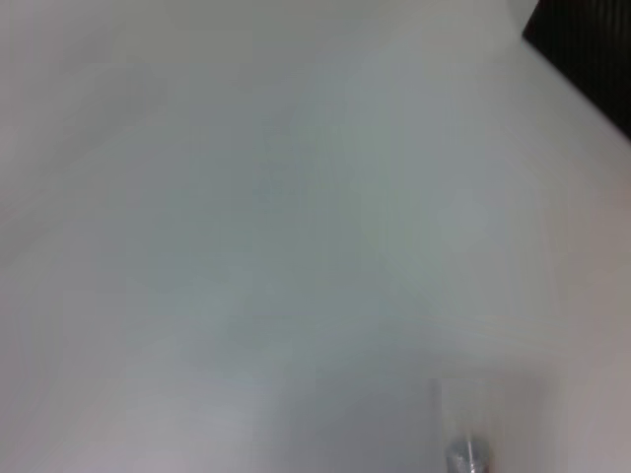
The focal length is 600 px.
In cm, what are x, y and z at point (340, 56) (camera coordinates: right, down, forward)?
(0.7, -6.9, 22.7)

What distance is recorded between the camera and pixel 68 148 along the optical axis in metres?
0.22

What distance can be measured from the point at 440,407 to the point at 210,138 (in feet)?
0.41

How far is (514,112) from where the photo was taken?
0.22m

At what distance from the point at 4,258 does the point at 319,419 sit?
12.4 cm

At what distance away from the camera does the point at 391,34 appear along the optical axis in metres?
0.23

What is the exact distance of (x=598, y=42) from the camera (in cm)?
19.7

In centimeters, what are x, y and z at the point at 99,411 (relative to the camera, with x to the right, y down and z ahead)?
(-7.4, 5.7, 19.9)

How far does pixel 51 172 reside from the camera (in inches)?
8.62

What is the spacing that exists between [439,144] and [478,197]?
24mm

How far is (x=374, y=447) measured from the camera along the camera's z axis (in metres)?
0.19

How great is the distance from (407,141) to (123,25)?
0.384 ft

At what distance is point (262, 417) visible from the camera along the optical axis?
0.20 metres

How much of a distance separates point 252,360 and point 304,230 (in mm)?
48

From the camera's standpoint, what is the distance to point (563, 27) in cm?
20.5

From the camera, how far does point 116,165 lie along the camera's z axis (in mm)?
218

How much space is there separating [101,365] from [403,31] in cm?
16.3

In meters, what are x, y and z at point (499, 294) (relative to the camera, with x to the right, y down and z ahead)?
(0.060, 0.019, 0.203)
